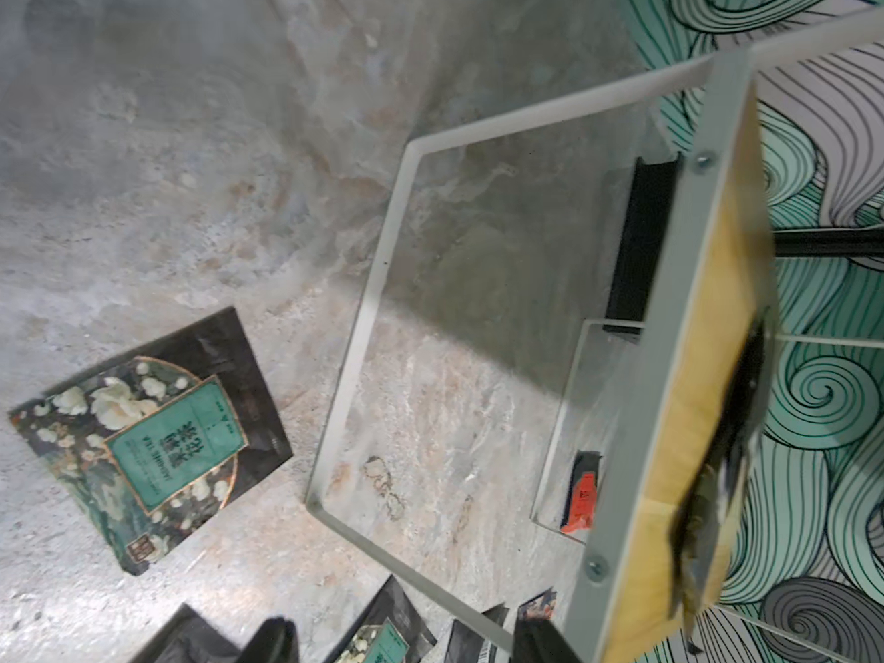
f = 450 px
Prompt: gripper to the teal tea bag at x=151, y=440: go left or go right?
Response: left

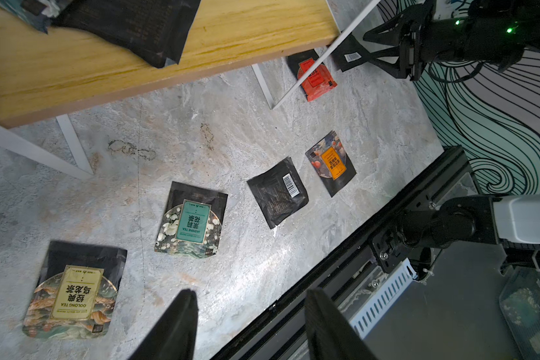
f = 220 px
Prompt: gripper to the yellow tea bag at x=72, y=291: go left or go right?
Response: left

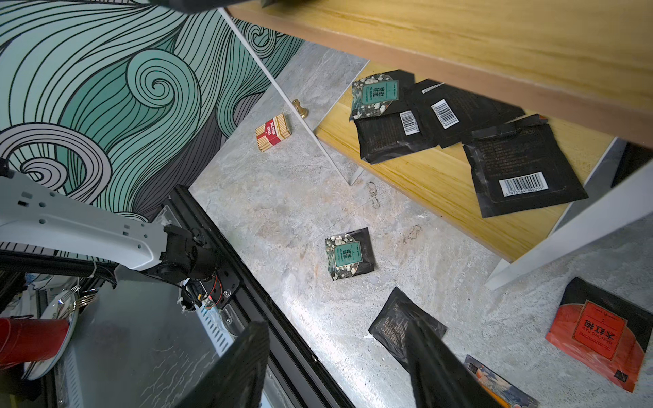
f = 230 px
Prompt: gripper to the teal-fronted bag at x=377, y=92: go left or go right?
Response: right

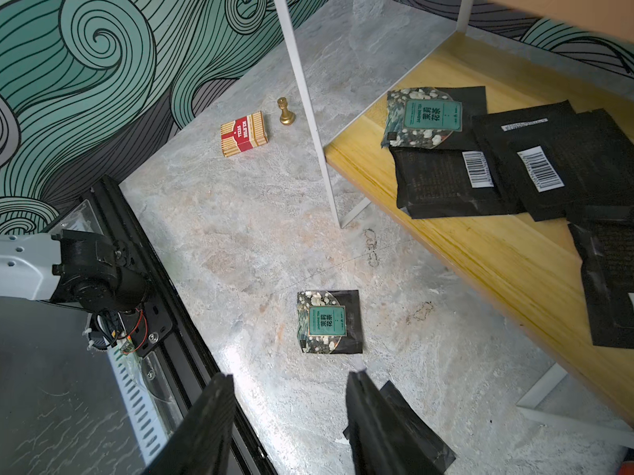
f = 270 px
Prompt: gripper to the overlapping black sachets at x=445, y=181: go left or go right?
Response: right

